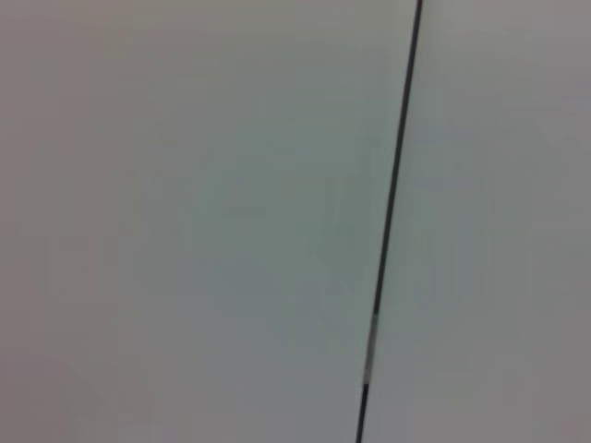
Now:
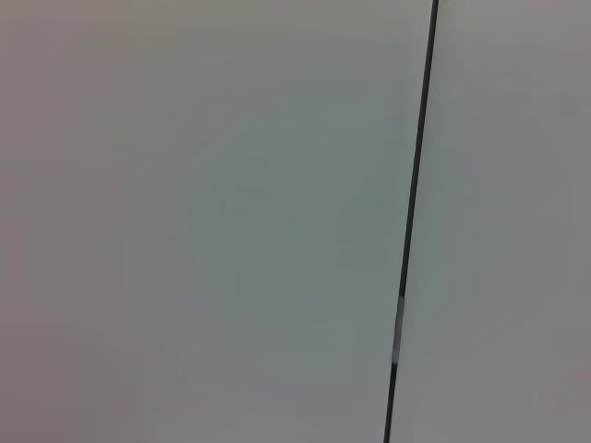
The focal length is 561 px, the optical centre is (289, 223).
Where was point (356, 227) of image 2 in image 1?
[330, 237]
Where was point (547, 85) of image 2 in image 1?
[534, 94]
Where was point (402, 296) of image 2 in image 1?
[375, 314]
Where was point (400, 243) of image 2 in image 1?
[376, 255]
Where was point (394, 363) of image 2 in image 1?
[366, 383]
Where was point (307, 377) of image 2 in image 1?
[272, 396]
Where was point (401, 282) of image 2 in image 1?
[375, 297]
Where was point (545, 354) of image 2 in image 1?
[524, 378]
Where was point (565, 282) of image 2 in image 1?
[548, 303]
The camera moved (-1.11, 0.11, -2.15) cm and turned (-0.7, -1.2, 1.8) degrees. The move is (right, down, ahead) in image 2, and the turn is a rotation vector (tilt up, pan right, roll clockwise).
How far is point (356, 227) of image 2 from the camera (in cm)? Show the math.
Match in image 1: (330, 237)
Lens distortion: small
With the camera's turn undone = (330, 237) rotated by (0.7, 1.2, -1.8) degrees = (342, 229)
Parallax in x = 342 - 356 = -14 px
Pixels from centre = 342 - 289 = 53 px
Depth = (focal length × move right - pixels from centre × move ahead) / parallax = (561 × (-1.11) - 53 × (-2.15)) / (-14) = (-622.71 - (-113.95)) / (-14) = -508.76 / (-14) = 36.3 cm
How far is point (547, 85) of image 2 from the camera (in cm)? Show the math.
Match in image 1: (534, 94)
Lens distortion: small
With the camera's turn undone = (534, 94) rotated by (0.7, 1.2, -1.8) degrees = (545, 78)
Parallax in y = 78 - 85 = -7 px, too small to triangulate
Depth ≈ 34.9 cm
